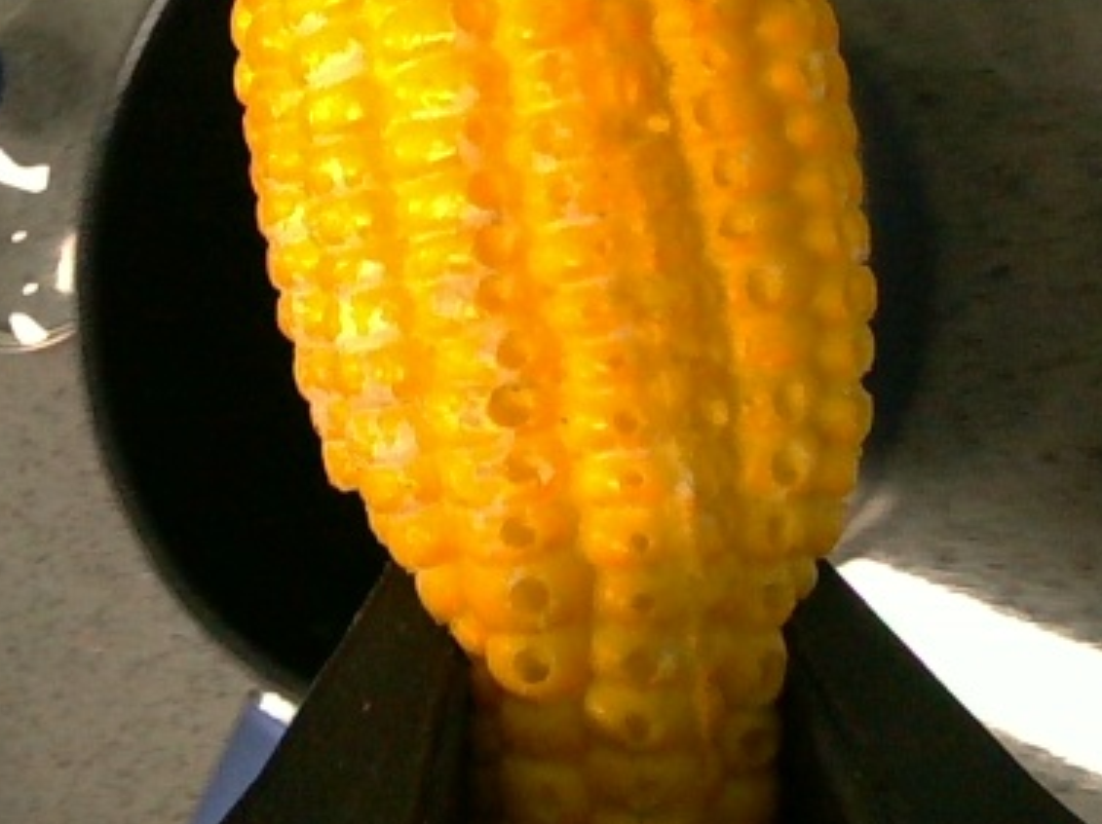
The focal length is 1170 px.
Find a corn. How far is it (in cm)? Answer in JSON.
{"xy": [542, 83], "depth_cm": 7.4}
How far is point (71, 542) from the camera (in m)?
0.376
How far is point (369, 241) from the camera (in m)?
0.078
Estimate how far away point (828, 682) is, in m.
0.073
